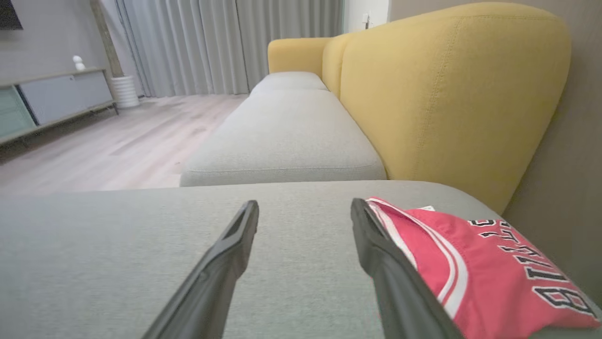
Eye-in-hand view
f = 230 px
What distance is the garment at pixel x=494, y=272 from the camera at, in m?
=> 0.225
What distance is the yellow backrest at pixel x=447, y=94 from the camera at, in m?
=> 0.462
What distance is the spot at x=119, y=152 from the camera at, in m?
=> 1.598
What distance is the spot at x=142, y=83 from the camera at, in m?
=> 3.330
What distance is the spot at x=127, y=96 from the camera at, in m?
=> 2.736
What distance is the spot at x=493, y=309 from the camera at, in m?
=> 0.201
